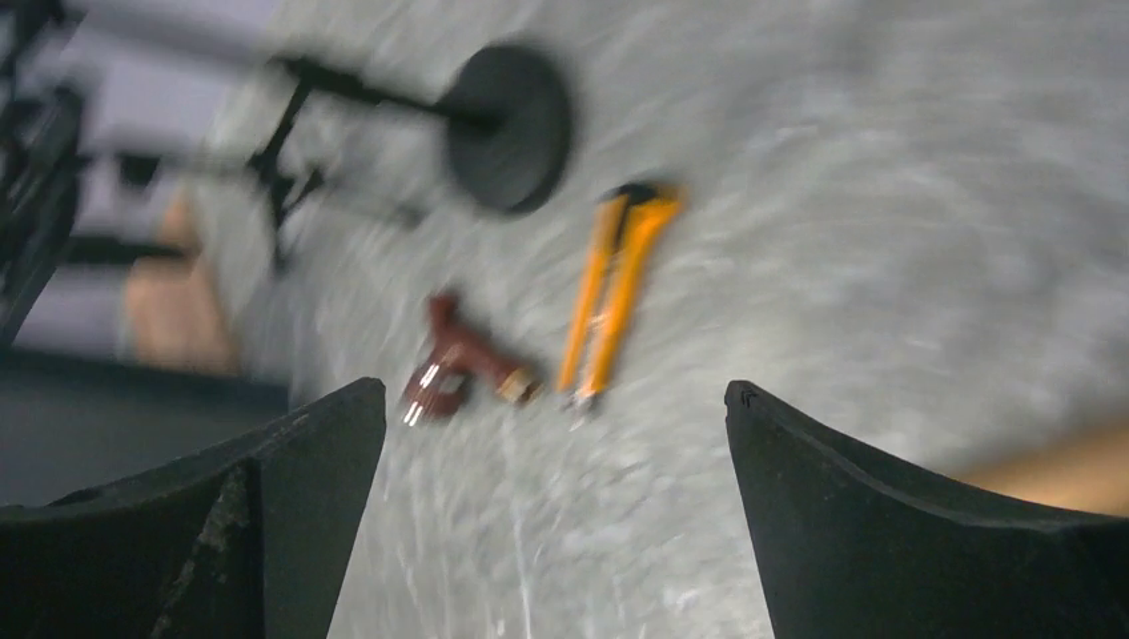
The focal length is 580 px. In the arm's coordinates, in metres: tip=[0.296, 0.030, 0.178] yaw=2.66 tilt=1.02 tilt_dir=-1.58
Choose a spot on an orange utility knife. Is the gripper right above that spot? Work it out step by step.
Orange utility knife: pixel (641, 205)
Spot straight below the gripper: (768, 352)
Gap right in the image: about -0.059 m
Gap up in the image: about 0.075 m
Image right, in the arm's axes = (cos(yaw), sin(yaw)) = (cos(2.66), sin(2.66)) = (-0.886, 0.463)
Image up, in the arm's axes = (-sin(yaw), cos(yaw)) = (-0.463, -0.886)
Move = gap right * image right + gap up * image up = -0.059 * (-0.886, 0.463) + 0.075 * (-0.463, -0.886) = (0.018, -0.094) m
New position = tip + move = (0.296, 0.030) + (0.018, -0.094) = (0.314, -0.064) m
Distance to move = sqrt(0.018^2 + (-0.094)^2) = 0.096 m
Lined up (within 0.02 m)? 0.096 >= 0.02, so no
